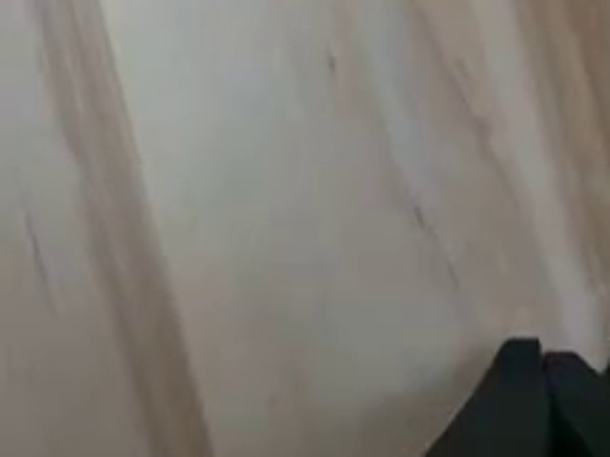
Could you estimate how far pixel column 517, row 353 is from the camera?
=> ~10.1 centimeters
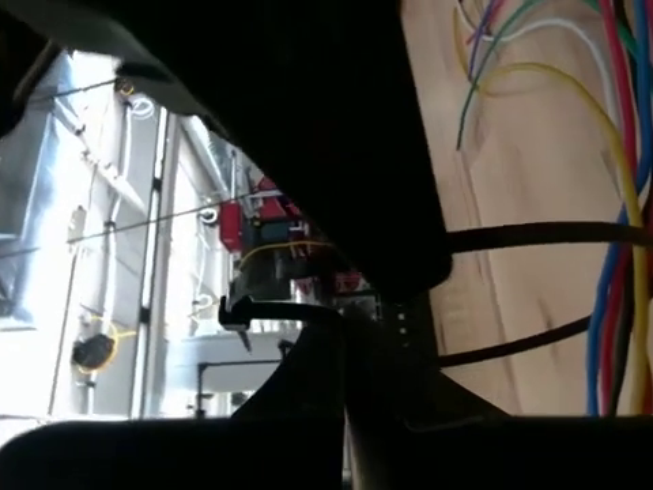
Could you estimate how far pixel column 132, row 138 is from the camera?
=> ~354.8 centimeters
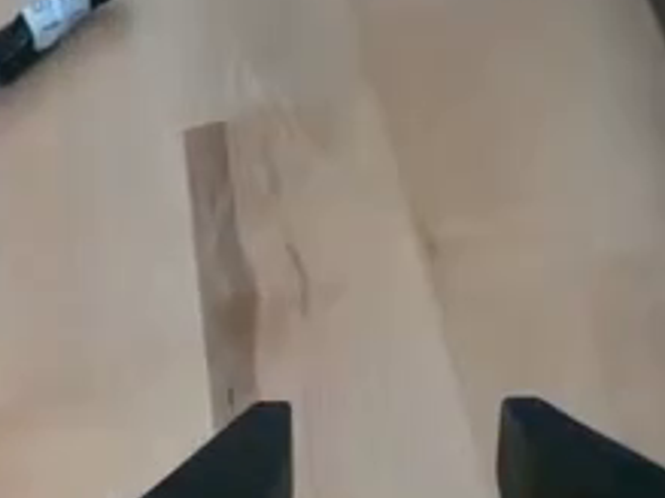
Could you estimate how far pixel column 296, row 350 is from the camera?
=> ~18.3 centimeters
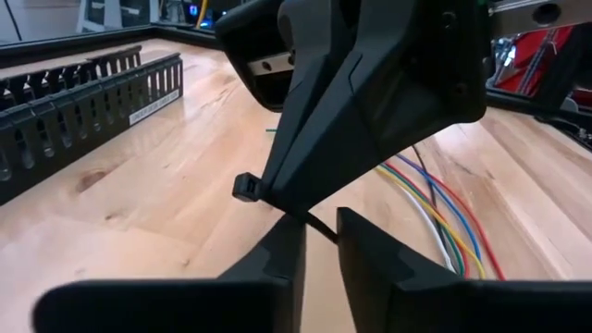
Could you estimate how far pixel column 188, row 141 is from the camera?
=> ~26.2 centimeters
